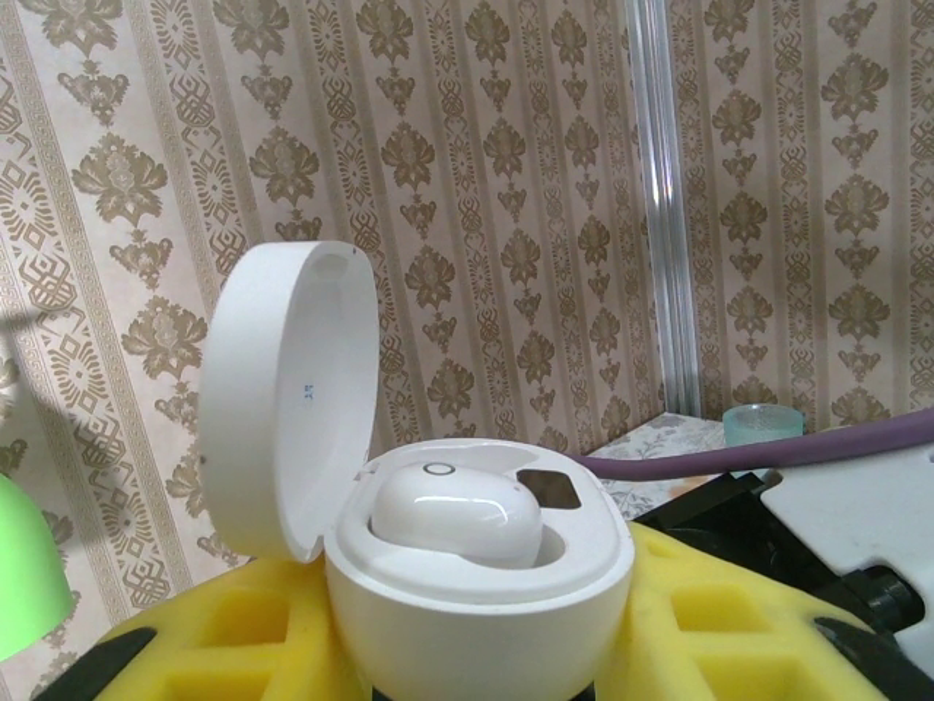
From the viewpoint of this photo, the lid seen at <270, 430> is 2 inches away.
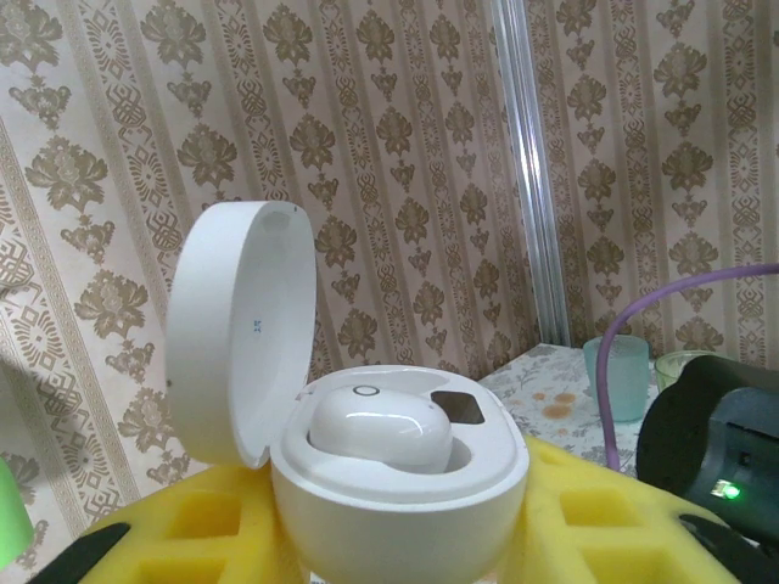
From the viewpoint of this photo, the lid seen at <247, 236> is 2 inches away.
